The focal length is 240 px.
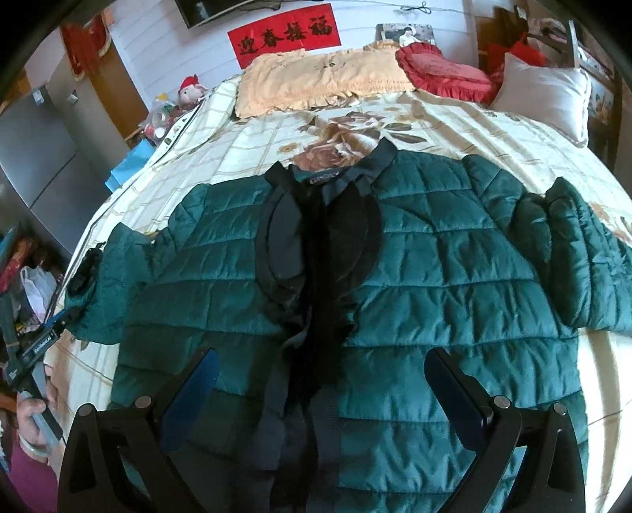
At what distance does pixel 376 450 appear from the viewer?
0.109 metres

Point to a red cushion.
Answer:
(442,71)

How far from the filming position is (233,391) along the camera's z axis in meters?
0.148

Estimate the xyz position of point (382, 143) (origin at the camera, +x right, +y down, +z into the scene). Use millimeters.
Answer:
(76, -160, 252)

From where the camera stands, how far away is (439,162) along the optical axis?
225 mm

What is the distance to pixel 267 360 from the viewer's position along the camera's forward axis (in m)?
0.158

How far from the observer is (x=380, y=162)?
9.62 inches

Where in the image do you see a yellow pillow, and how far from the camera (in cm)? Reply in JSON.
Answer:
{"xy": [316, 79], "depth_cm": 63.6}

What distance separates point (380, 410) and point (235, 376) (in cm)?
10.0

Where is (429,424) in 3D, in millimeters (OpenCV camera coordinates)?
(64, 85, 111)

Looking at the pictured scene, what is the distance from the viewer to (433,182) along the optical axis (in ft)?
0.698

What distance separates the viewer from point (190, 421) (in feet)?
0.230

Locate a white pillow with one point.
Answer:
(545, 95)

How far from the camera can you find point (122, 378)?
0.174 metres

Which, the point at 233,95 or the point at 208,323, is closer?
the point at 208,323

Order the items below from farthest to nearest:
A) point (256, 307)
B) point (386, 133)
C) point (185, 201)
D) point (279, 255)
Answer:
point (386, 133), point (185, 201), point (279, 255), point (256, 307)

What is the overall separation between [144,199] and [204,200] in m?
0.344

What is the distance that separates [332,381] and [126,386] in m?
0.206

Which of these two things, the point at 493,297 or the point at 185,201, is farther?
the point at 185,201

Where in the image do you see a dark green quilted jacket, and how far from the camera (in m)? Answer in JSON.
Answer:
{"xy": [435, 276], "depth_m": 0.168}

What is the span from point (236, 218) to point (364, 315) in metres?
0.176
